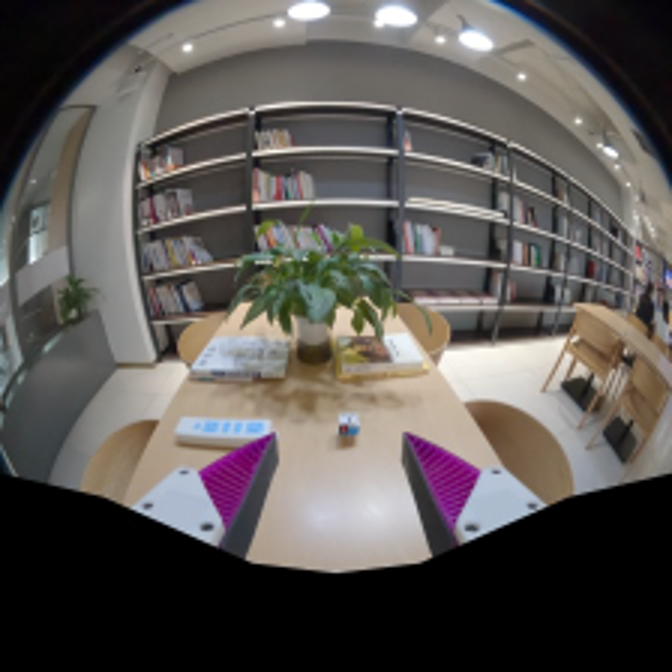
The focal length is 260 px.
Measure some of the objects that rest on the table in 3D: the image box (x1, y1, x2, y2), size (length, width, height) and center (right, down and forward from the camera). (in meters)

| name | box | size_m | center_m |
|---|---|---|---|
| small puzzle cube | [339, 414, 360, 435] | [0.032, 0.020, 0.050] | [0.023, 0.166, 0.443] |

